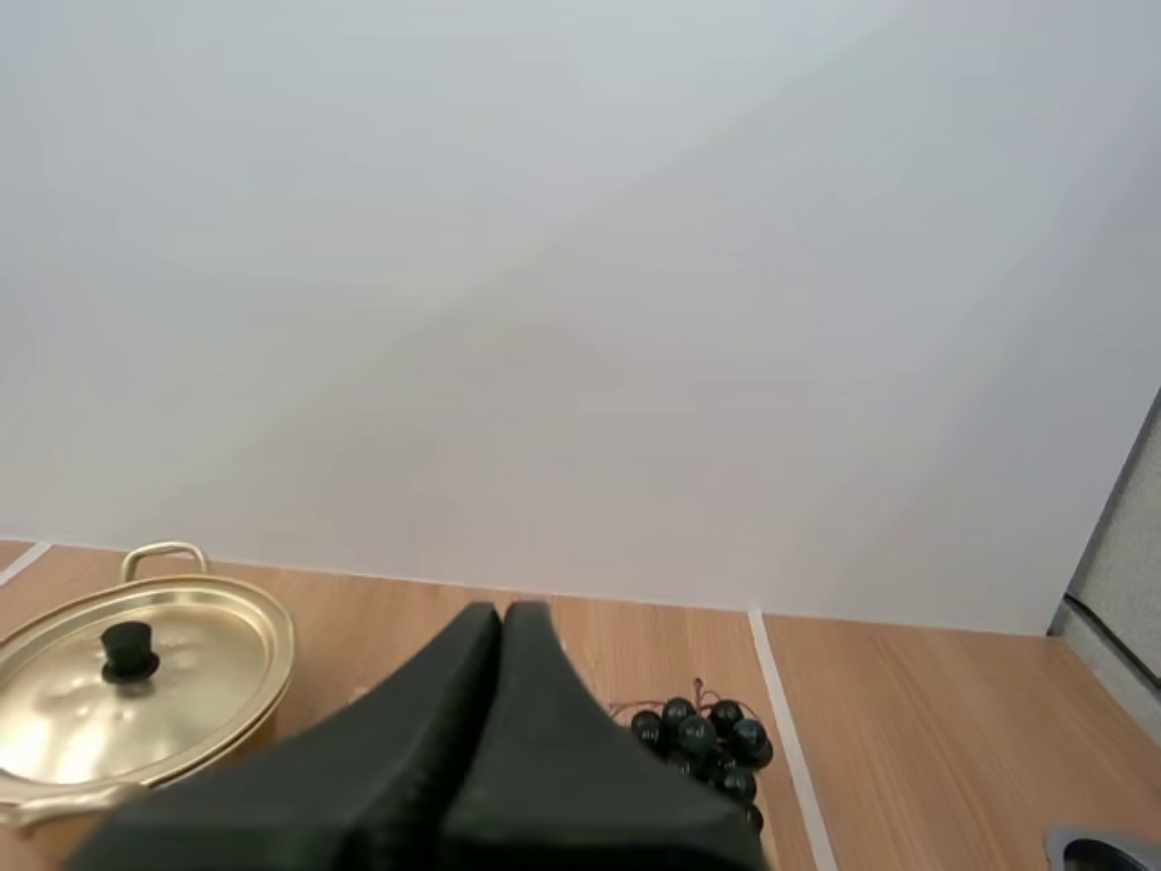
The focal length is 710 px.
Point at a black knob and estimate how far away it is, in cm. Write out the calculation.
Location: (131, 661)
Opposite edges: (128, 621), (131, 681)
Apparent span = √((131 - 128)² + (681 - 621)²) = 60 px
True span ≈ 3.2 cm
Distance = focal length · true span / apparent span = 710 · 3.2 / 60 = 37.9 cm
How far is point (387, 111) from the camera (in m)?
0.44
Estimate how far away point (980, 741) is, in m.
0.49
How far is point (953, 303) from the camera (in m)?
0.48
